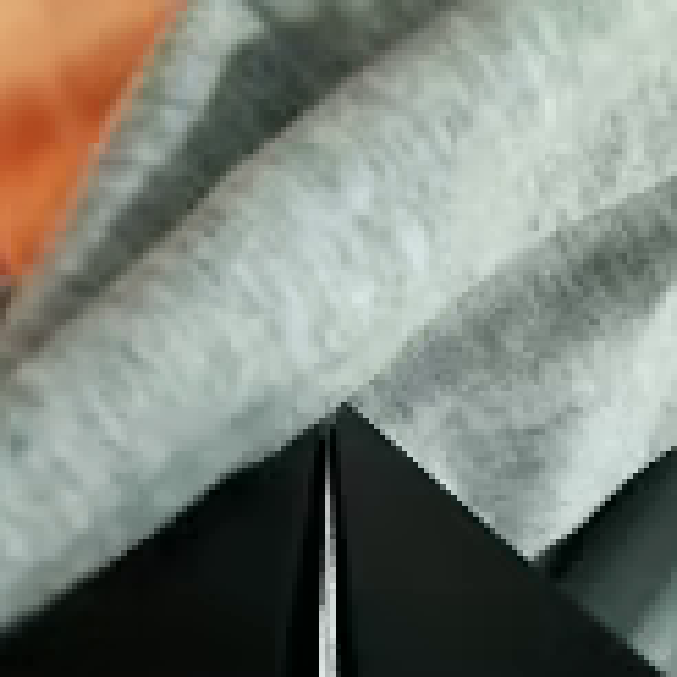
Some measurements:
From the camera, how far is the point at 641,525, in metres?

0.404 m.

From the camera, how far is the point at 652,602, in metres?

0.407 m.

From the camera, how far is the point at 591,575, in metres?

0.398 m.

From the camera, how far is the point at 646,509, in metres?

0.405 m.

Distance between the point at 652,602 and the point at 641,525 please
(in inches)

1.0 in.

